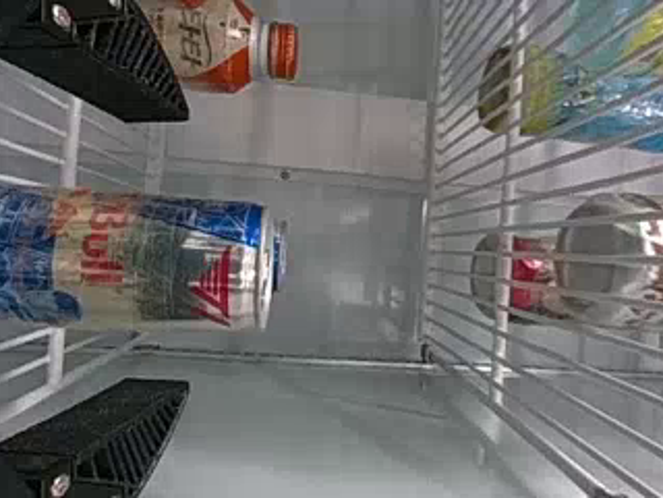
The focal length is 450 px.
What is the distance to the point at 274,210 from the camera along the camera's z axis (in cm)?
45.9

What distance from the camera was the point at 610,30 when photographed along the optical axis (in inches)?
7.80

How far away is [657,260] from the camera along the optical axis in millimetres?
154

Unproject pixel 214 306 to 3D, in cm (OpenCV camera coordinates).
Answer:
(-4.2, 2.0, 16.4)

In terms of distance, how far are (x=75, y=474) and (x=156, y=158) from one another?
371 mm

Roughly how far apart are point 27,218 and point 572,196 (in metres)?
0.487

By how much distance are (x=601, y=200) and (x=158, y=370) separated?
352mm

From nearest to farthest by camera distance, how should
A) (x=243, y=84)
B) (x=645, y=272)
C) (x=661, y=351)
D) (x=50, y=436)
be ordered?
(x=50, y=436) → (x=661, y=351) → (x=645, y=272) → (x=243, y=84)

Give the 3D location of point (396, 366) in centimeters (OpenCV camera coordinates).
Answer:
(6.3, 11.3, 43.2)

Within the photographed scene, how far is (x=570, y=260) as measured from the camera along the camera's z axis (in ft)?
0.693

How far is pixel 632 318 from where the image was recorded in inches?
7.58

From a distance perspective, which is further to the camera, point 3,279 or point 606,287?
point 606,287

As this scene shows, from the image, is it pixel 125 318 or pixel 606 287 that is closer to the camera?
pixel 125 318

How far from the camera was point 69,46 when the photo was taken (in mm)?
129

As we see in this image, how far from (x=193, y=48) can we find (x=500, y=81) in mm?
212

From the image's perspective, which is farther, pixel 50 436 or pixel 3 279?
pixel 3 279

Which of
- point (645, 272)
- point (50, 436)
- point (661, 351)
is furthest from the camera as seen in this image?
point (645, 272)

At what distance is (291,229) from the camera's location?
461 millimetres

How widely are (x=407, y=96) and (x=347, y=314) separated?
236 millimetres

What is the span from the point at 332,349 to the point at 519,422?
23.0 centimetres

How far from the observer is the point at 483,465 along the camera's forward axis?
241 millimetres

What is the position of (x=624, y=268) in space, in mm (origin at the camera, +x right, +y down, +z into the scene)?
(126, 9, 187)

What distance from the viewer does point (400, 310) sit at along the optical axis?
0.467 m
